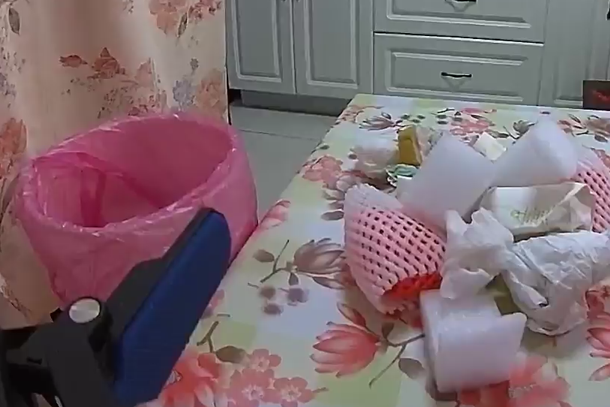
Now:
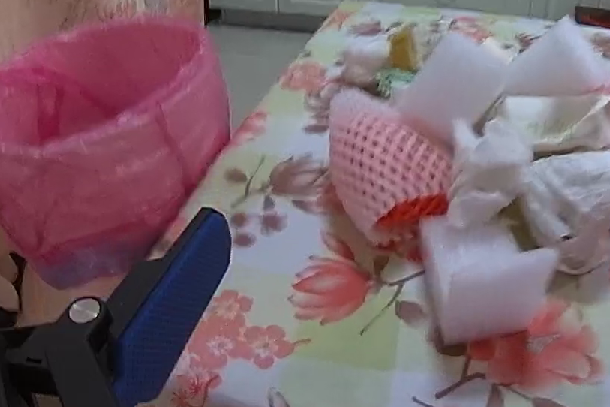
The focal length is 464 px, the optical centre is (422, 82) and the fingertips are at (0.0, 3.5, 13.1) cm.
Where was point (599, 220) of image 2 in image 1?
[568, 290]
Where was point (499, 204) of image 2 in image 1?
[484, 279]
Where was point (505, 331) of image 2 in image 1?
[489, 381]
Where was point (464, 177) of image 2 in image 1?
[454, 258]
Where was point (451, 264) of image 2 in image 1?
[440, 327]
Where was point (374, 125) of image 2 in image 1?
[380, 216]
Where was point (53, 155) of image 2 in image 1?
[112, 236]
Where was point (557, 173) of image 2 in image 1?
[533, 252]
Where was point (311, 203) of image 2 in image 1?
[329, 280]
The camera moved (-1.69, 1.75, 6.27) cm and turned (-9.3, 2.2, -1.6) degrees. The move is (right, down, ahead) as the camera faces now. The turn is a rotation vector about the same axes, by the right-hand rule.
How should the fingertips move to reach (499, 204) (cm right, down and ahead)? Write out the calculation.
Match in image 1: (484, 279)
Lens distortion: large, but it mostly cancels out here
With the camera's turn undone = (484, 279) rotated by (9.3, -2.2, 1.6) degrees = (459, 196)
Disparity in x = 459 - 499 = -40 px
Pixels from centre = 459 - 422 = 37 px
Depth = (focal length · move right - pixels from centre · move ahead) / disparity = (464 · (-1.69) - 37 · 6.27) / (-40) = (-784.16 - 231.99) / (-40) = -1016.15 / (-40) = 25.4 cm
Right of the camera ≈ 4.4 cm
Down from the camera ≈ 6.9 cm
From the fingertips = (right, down, depth) - fingertips = (4.4, 6.9, 25.4) - (0.0, 3.5, 13.1) = (4.4, 3.4, 12.3) cm
Between the fingers? no
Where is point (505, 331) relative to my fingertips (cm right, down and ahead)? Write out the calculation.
Match in image 1: (489, 381)
Lens distortion: too large to triangulate
Depth ≈ 22.9 cm
Right of the camera ≈ 4.6 cm
Down from the camera ≈ 13.9 cm
From the fingertips = (right, down, depth) - fingertips = (4.6, 13.9, 22.9) - (0.0, 3.5, 13.1) = (4.6, 10.4, 9.8) cm
Between the fingers? no
